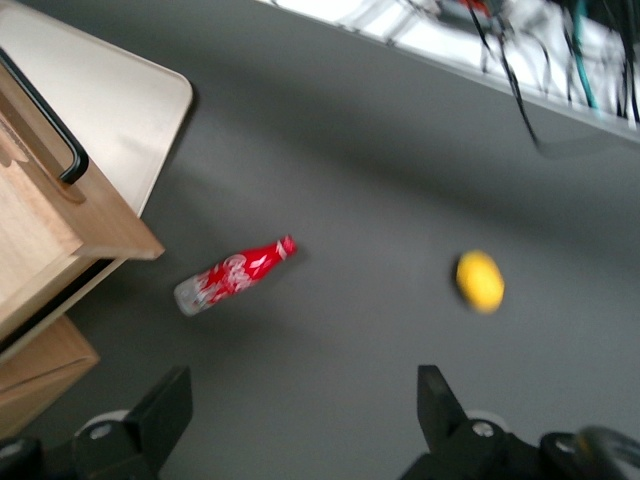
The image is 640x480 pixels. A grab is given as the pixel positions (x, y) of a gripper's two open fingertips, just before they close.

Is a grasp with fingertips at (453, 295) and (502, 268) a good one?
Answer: Yes

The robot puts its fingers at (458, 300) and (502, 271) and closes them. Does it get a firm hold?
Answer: Yes

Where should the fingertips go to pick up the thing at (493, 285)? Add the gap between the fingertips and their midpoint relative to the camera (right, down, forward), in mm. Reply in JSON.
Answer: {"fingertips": [[455, 293], [499, 269]], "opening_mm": 74, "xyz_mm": [228, 61, 574]}

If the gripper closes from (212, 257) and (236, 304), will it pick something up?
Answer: Yes

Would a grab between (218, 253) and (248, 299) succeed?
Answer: Yes

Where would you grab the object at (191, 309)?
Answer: [[229, 251], [249, 293]]

